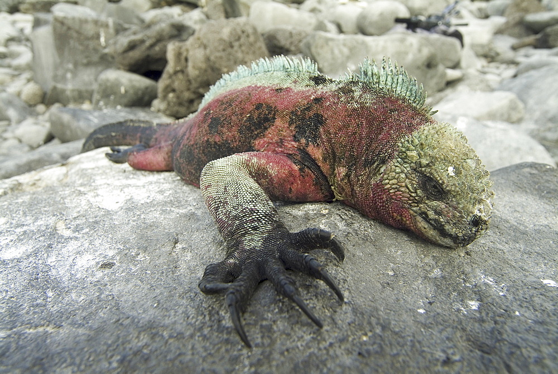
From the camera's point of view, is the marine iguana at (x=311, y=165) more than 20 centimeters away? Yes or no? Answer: yes
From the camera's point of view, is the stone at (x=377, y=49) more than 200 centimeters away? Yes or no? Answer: no
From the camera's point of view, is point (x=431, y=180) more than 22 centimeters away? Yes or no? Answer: yes
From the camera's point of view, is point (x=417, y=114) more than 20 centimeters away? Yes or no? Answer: yes
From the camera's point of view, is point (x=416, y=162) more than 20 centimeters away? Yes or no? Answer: yes
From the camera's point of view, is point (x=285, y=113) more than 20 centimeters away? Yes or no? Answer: yes
